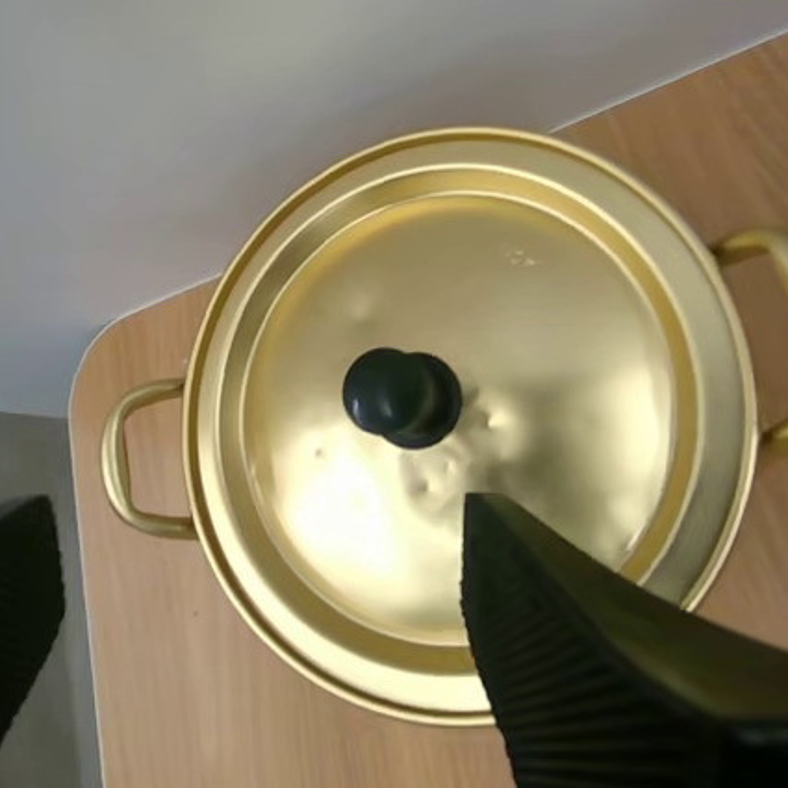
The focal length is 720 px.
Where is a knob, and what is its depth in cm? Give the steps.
Location: (401, 394)
Edges: (343, 382), (459, 412)
Size in pixels = sqrt((459 - 343)^2 + (412 - 382)^2) = 120 px
True size ≈ 3.3 cm
Distance = focal length * true size / size in pixels = 720 * 3.3 / 120 = 19.8 cm
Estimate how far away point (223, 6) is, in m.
0.194
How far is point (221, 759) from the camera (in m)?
0.308
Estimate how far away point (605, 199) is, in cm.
19.9
